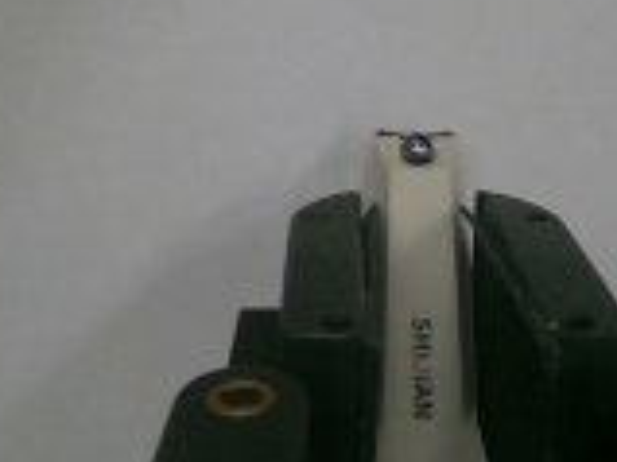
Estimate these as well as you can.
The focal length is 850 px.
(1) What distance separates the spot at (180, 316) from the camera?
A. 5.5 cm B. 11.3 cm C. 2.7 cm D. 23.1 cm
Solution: B. 11.3 cm
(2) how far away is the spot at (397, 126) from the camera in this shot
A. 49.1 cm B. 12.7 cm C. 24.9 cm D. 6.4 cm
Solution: B. 12.7 cm
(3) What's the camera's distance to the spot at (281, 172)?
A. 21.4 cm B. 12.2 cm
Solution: B. 12.2 cm
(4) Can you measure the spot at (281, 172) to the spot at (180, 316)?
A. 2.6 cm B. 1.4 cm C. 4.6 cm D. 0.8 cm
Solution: A. 2.6 cm
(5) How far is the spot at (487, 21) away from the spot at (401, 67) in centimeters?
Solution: 1.7 cm.
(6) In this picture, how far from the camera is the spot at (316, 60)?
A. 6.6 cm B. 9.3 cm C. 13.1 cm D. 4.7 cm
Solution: C. 13.1 cm
